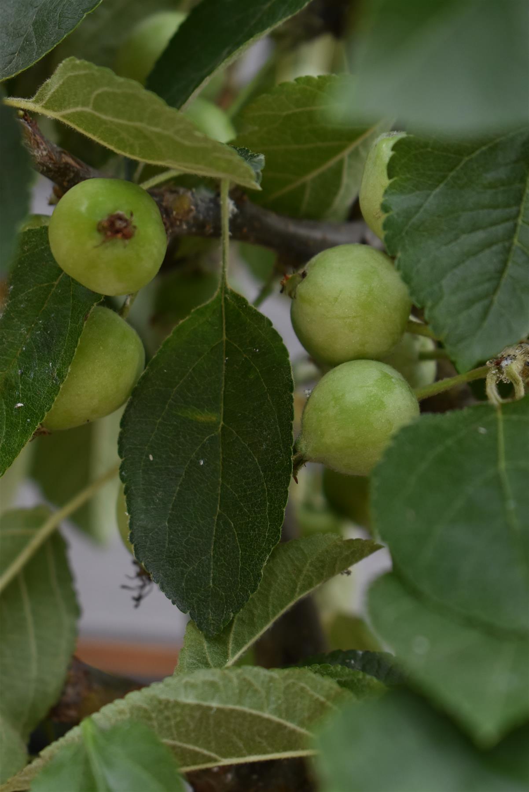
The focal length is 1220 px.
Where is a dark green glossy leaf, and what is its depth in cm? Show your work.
Location: (210, 458)
Edges: (200, 629), (226, 287)
Span in the image = √((226 - 200)² + (629 - 287)²) = 343 px
Physical span ≈ 7.1 cm
Depth = focal length · physical span / span in the image = 1220 · 7.1 / 343 = 25.3 cm
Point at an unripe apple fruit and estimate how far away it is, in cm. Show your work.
Location: (97, 372)
Edges: (67, 427), (124, 321)
Span in the image = √((124 - 67)² + (427 - 321)²) = 120 px
Physical span ≈ 2.5 cm
Depth = focal length · physical span / span in the image = 1220 · 2.5 / 120 = 25.4 cm
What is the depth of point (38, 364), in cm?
24.1
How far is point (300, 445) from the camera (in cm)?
24.4
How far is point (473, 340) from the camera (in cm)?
22.0
